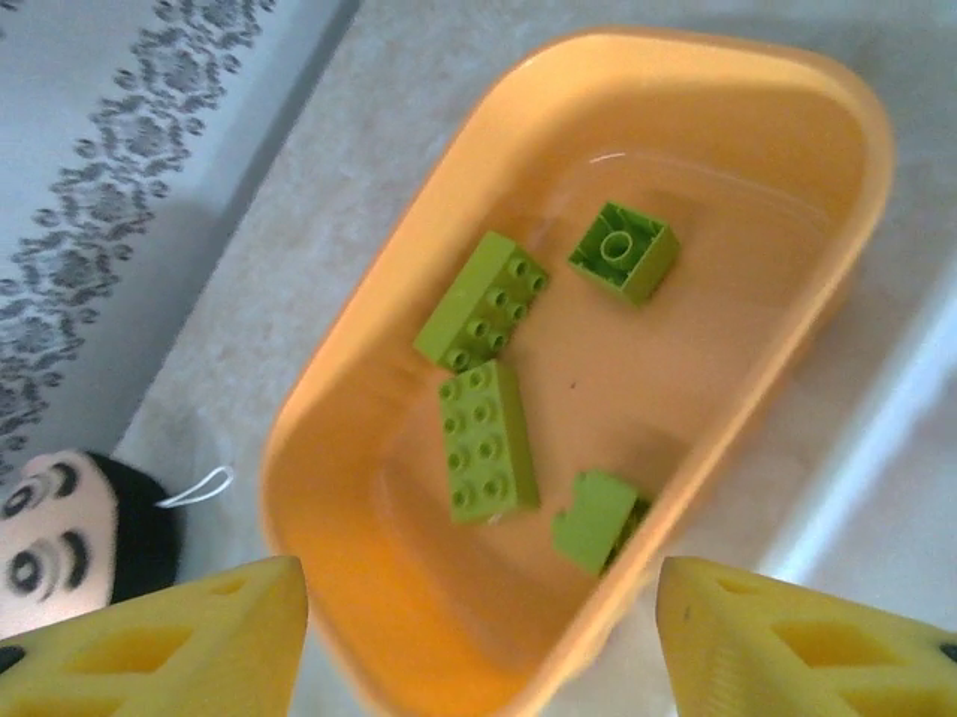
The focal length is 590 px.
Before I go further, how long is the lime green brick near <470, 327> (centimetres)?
~6.2 centimetres
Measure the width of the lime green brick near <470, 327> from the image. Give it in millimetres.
~35 millimetres
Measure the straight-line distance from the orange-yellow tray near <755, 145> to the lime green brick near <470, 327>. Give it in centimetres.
~13.1 centimetres
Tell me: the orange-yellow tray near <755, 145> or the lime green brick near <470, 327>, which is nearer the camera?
the orange-yellow tray
